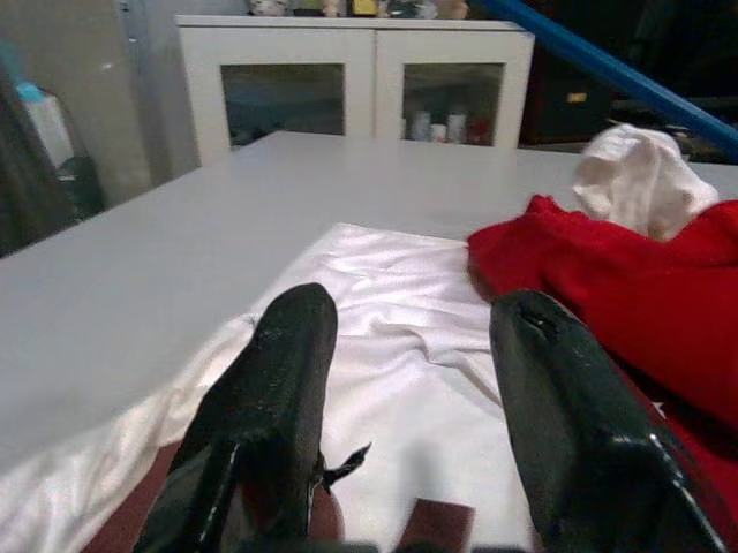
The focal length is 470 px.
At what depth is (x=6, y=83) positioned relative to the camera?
1006 mm

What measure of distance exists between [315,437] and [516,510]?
127 mm

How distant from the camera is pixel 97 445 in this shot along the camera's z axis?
182 mm

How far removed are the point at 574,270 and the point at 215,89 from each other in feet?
2.810

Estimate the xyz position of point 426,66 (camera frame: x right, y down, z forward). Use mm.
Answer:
(117, -474, 1045)

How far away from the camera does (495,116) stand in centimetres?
113.2

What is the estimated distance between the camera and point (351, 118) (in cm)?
101.7

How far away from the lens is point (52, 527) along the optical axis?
15.6cm

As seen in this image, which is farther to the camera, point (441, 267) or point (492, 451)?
point (441, 267)

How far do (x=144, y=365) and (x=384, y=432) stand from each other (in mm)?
135

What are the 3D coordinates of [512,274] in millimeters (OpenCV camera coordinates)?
(85, -2, 288)

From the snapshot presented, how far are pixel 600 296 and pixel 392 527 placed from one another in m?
0.152

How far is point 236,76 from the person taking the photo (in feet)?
3.045

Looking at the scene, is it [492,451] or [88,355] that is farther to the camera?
[88,355]

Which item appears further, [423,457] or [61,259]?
[61,259]

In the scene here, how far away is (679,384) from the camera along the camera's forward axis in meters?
0.185

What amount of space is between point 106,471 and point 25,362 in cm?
12.0

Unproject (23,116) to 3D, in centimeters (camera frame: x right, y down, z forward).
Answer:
(-78.6, -36.2, 104.7)

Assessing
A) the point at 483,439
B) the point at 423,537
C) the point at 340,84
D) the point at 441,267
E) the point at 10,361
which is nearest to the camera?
the point at 423,537

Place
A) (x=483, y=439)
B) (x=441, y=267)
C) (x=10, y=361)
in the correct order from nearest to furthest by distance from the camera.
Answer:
(x=483, y=439), (x=10, y=361), (x=441, y=267)

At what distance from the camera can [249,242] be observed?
40.0cm

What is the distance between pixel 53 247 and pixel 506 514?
39.7 cm

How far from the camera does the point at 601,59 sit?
7.98 inches
